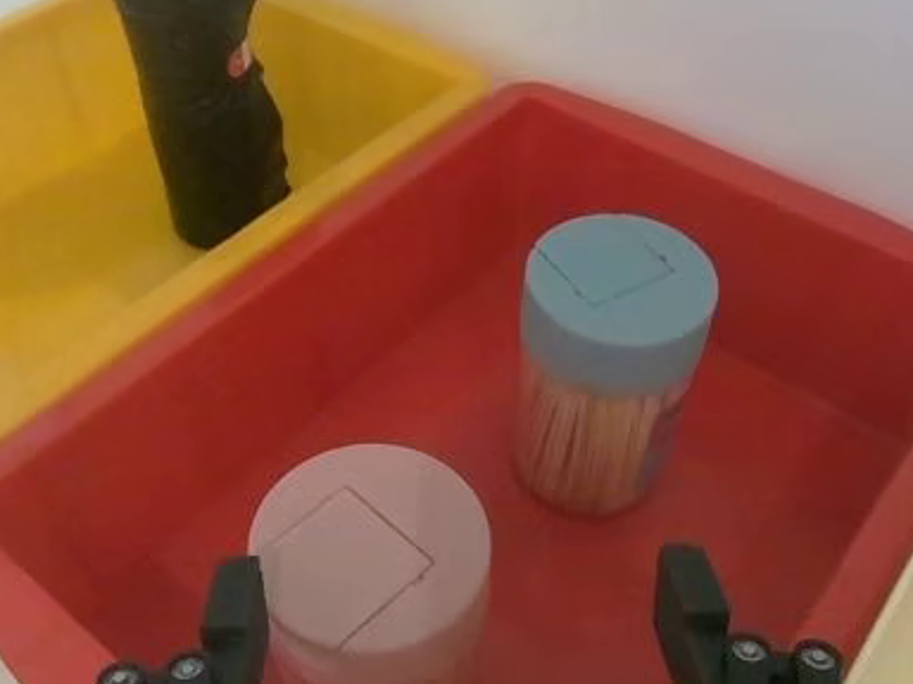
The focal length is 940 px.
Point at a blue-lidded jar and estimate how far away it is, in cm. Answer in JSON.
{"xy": [619, 293], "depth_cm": 23.8}
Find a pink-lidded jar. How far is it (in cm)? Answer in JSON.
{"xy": [372, 540], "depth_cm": 18.9}
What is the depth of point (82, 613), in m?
0.264
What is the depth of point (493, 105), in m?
0.326
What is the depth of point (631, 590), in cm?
27.4
